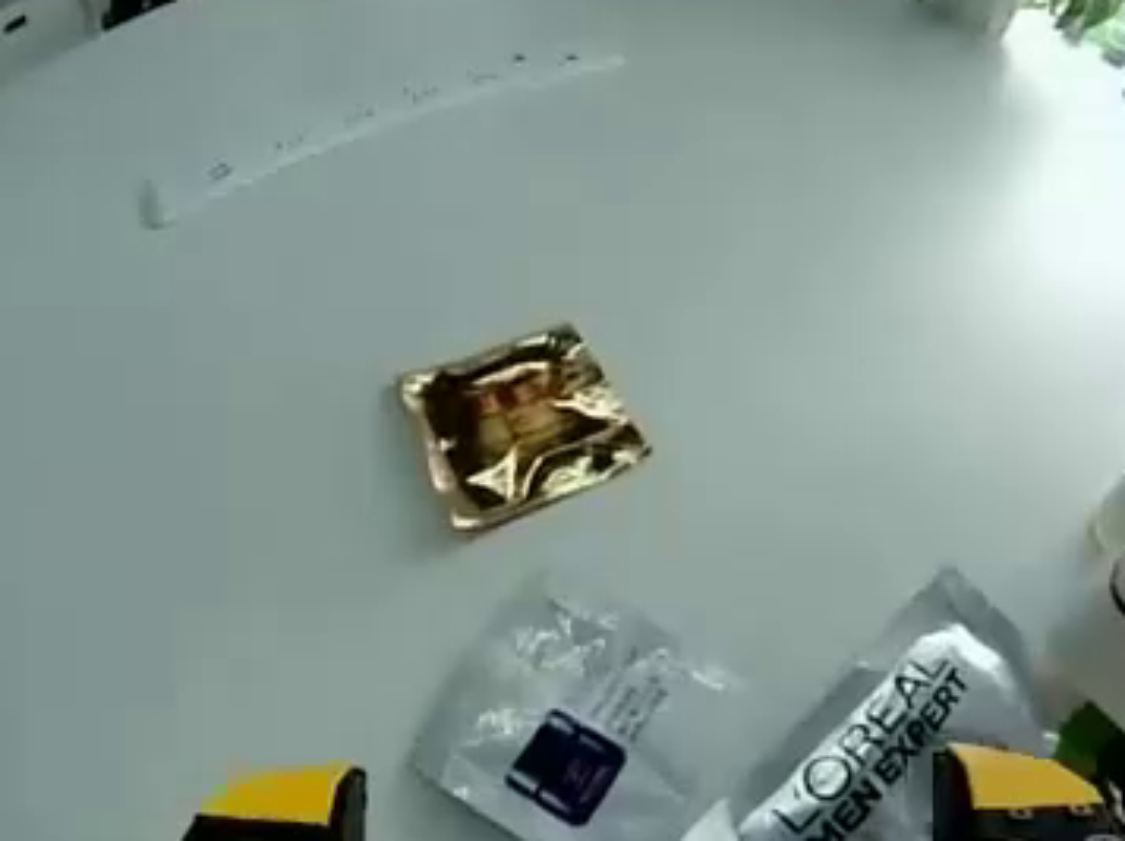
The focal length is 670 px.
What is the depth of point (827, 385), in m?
0.231
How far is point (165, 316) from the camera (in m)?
0.221
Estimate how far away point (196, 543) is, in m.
0.169
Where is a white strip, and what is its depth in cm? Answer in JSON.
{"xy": [379, 111], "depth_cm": 32.5}
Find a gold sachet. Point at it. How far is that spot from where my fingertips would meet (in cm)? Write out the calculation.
Where the fingertips would meet: pixel (630, 713), depth ≈ 12.4 cm
Gold sachet: pixel (521, 423), depth ≈ 20.5 cm
Forward = object depth - fingertip depth = 20.5 - 12.4 = 8.1 cm
Right of the fingertips ≈ -3.5 cm
Down from the fingertips ≈ -6.0 cm
Straight-line distance = √(forward² + right² + down²) = √(8.1² + (-3.5)² + (-6.0)²) = 10.7 cm
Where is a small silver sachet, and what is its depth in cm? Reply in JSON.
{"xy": [568, 735], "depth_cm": 15.3}
